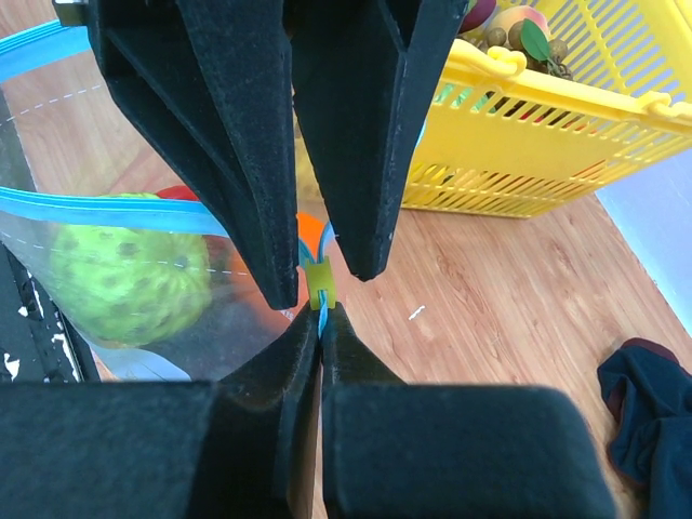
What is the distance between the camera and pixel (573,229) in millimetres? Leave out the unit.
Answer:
607
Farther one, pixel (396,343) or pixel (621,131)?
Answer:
pixel (396,343)
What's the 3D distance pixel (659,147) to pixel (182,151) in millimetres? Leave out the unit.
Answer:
443
